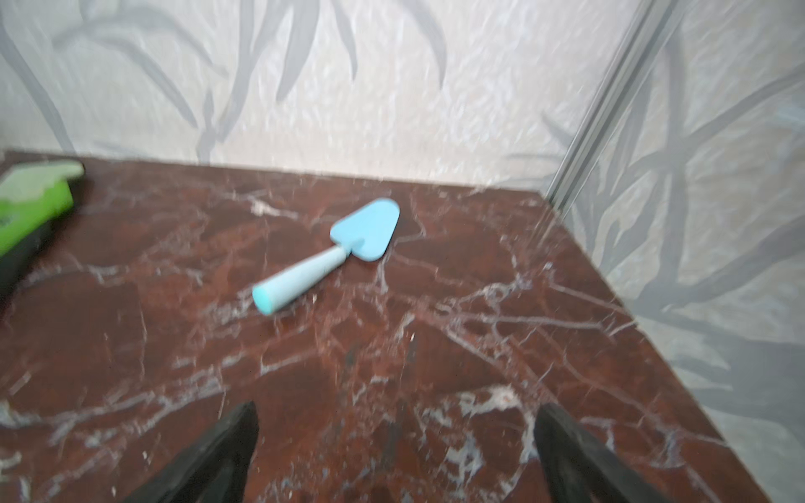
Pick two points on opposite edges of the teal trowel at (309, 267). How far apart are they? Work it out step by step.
Real size ≈ 18.3 cm
Edges: (253, 299), (398, 217)
Size in the image = √((398 − 253)² + (299 − 217)²) = 167 px
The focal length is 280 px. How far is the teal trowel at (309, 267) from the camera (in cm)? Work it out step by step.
Distance = focal length × real size / size in the image = 280 × 18.3 / 167 = 30.7 cm
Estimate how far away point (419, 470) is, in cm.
19.1
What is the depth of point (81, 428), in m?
0.19
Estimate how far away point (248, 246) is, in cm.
32.2
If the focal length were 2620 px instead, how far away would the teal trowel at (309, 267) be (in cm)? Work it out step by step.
Distance = focal length × real size / size in the image = 2620 × 18.3 / 167 = 287.1 cm
